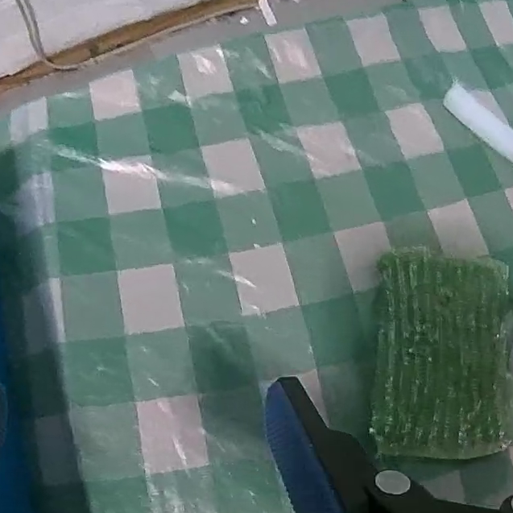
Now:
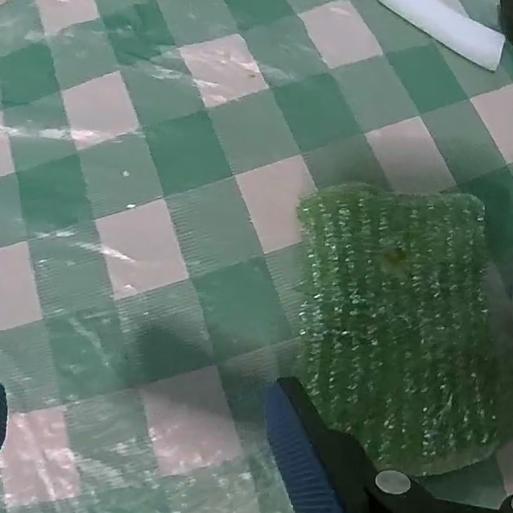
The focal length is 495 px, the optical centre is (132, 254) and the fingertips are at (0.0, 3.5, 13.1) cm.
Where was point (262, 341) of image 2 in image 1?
[349, 355]
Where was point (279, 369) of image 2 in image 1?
[360, 376]
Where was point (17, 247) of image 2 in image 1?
[164, 267]
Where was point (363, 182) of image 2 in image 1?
[426, 246]
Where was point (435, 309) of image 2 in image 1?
[471, 340]
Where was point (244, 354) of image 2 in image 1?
[336, 364]
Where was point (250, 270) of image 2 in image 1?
[343, 303]
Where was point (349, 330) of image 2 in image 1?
[414, 349]
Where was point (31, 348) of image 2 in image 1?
[174, 348]
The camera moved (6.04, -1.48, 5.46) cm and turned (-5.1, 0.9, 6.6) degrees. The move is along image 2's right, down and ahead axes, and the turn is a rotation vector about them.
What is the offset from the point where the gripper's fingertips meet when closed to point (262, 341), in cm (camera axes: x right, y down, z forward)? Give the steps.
In image 1: (349, 355)
Lens distortion: too large to triangulate
Depth by eye ~ 17.4 cm
Right of the camera ~ 4.7 cm
Down from the camera ~ 3.2 cm
From the fingertips = (right, down, depth) - fingertips = (4.7, 3.2, 17.4) - (0.0, 3.5, 13.1) = (4.7, -0.3, 4.3) cm
If I closed now, would that point be between the fingertips? no
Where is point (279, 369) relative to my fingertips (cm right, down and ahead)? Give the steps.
In image 1: (360, 376)
Lens distortion: too large to triangulate
Depth by eye ~ 16.9 cm
Right of the camera ~ 5.3 cm
Down from the camera ~ 4.1 cm
From the fingertips = (right, down, depth) - fingertips = (5.3, 4.1, 16.9) - (0.0, 3.5, 13.1) = (5.3, 0.6, 3.8) cm
If I closed now, would that point be between the fingertips? no
